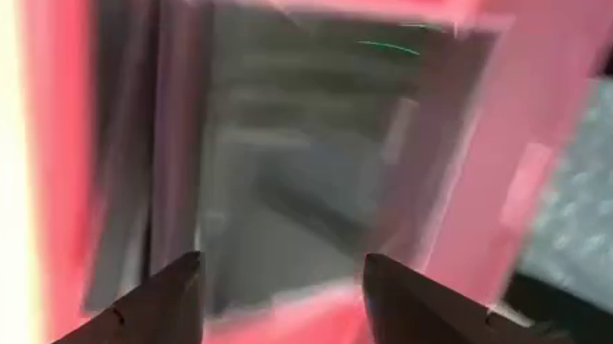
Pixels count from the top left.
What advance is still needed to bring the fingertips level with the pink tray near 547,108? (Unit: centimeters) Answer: 7.2 centimeters
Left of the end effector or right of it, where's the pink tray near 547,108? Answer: right
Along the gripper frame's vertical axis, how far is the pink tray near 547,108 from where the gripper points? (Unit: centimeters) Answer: up by 2.9 centimeters
